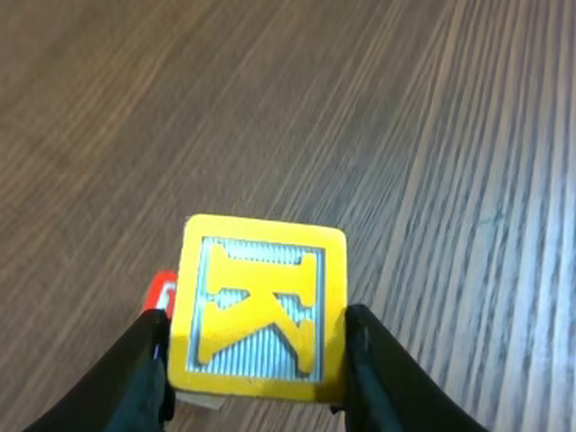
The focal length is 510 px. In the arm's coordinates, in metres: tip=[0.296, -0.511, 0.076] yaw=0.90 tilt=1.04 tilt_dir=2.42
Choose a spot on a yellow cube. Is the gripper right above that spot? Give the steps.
Yellow cube: at (264, 303)
Going straight down, the gripper lands at: (251, 336)
Error right in the image ~ 0.000 m
Error up in the image ~ 0.003 m
Image right, in the arm's axes = (cos(yaw), sin(yaw)) = (cos(0.90), sin(0.90)) = (0.622, 0.783)
Image up, in the arm's axes = (-sin(yaw), cos(yaw)) = (-0.783, 0.622)
Move = error right * image right + error up * image up = 0.000 * (0.622, 0.783) + 0.003 * (-0.783, 0.622) = (-0.002, 0.002) m
Target = tip + move = (0.296, -0.511) + (-0.002, 0.002) = (0.294, -0.509) m
Distance to move = sqrt((-0.002)**2 + 0.002**2) = 0.003 m
Lined up (within 0.02 m)? 0.003 < 0.02, so yes
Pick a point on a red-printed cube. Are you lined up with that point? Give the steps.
Red-printed cube: at (160, 291)
Going straight down, the gripper lands at: (251, 336)
Error right in the image ~ -0.023 m
Error up in the image ~ 0.025 m
Image right, in the arm's axes = (cos(yaw), sin(yaw)) = (cos(0.90), sin(0.90)) = (0.622, 0.783)
Image up, in the arm's axes = (-sin(yaw), cos(yaw)) = (-0.783, 0.622)
Move = error right * image right + error up * image up = -0.023 * (0.622, 0.783) + 0.025 * (-0.783, 0.622) = (-0.034, -0.002) m
Target = tip + move = (0.296, -0.511) + (-0.034, -0.002) = (0.262, -0.513) m
Distance to move = sqrt((-0.034)**2 + (-0.002)**2) = 0.034 m
Lined up (within 0.02 m)? 0.034 >= 0.02, so no
